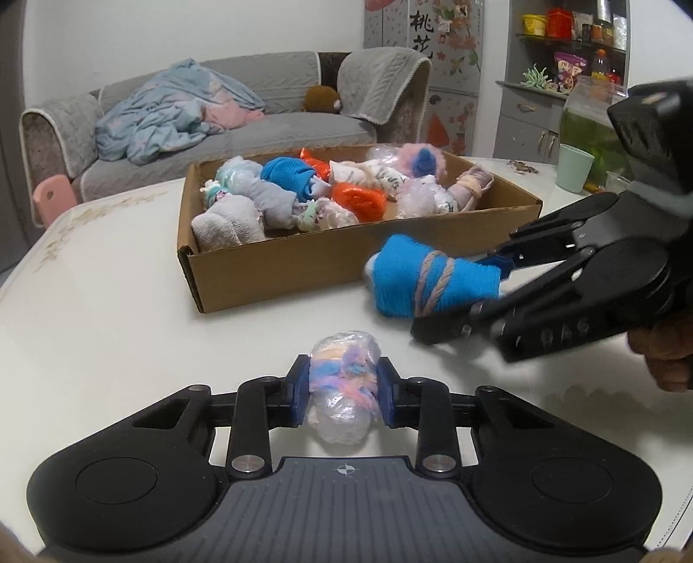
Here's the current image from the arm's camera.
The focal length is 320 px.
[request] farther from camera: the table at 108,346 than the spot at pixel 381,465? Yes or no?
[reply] yes
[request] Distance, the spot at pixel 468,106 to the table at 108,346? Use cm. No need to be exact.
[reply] 182 cm
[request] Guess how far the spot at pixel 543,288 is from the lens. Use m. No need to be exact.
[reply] 0.12 m
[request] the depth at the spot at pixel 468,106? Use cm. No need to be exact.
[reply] 144 cm
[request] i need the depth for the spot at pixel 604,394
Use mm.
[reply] 154 mm
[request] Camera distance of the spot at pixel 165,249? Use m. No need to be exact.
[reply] 0.28 m
